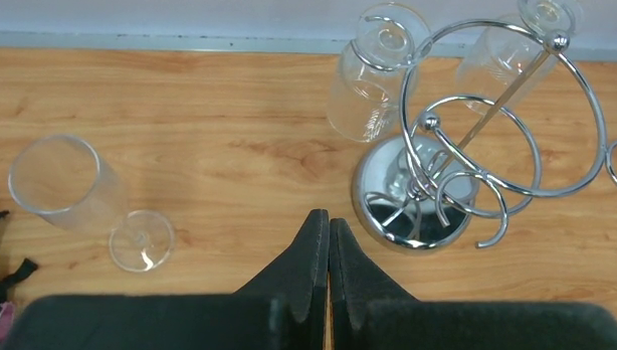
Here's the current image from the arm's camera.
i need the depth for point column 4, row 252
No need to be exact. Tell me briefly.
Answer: Maybe 459 mm.
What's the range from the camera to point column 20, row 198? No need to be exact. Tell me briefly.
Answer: 272 mm from the camera.
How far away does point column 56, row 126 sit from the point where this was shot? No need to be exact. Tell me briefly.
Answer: Close to 510 mm.
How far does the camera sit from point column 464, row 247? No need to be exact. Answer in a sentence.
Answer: That's 501 mm.
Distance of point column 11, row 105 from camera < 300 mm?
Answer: Nope
